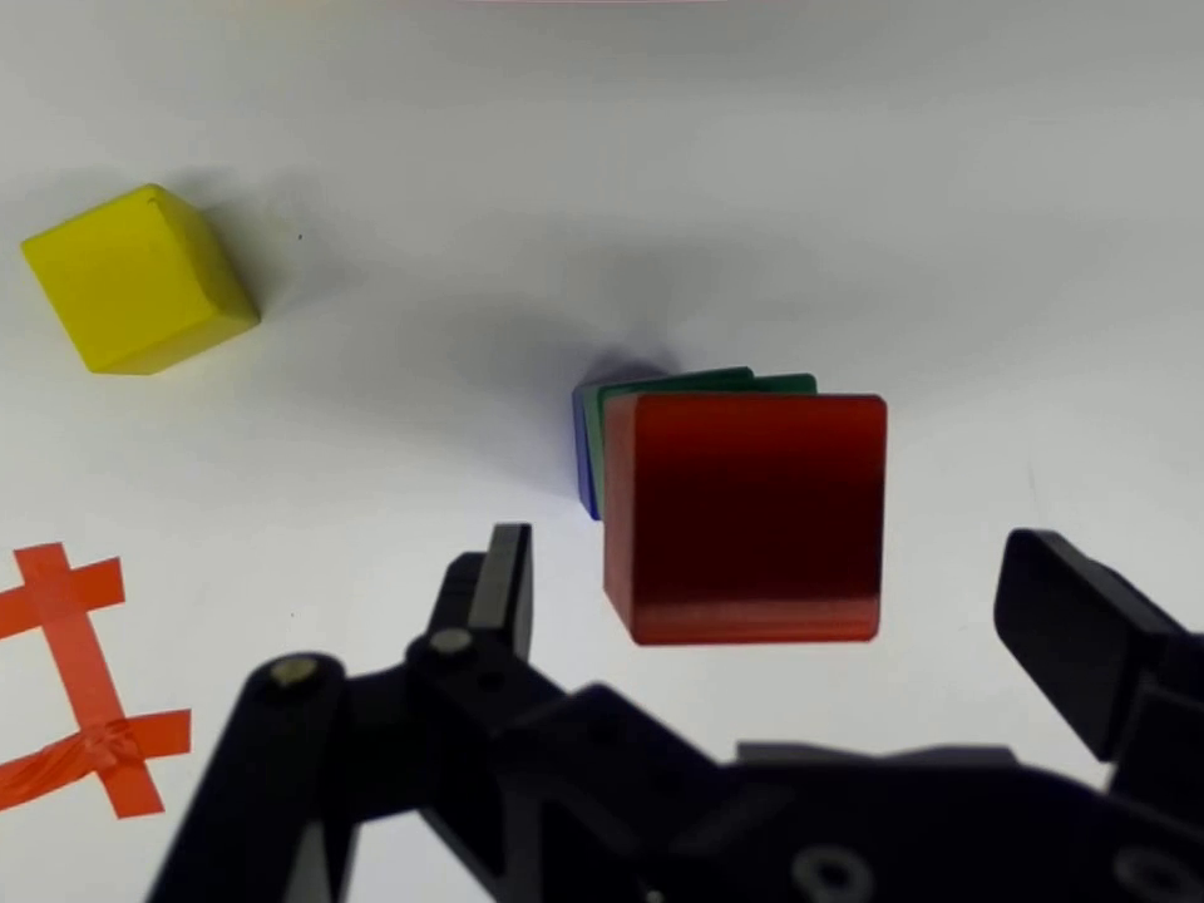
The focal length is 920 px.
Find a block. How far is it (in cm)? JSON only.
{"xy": [131, 265], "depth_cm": 30.1}
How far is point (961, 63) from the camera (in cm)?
38.0
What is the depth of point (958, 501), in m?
0.40
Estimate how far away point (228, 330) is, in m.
0.34
